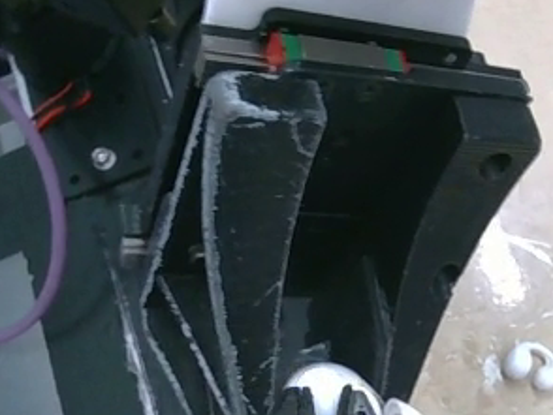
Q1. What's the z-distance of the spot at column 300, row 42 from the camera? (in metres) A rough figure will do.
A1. 0.15

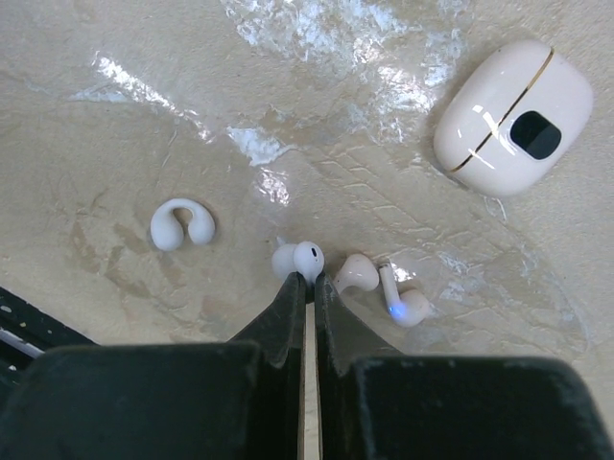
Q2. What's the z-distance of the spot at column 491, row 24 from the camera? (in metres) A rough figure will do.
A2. 0.14

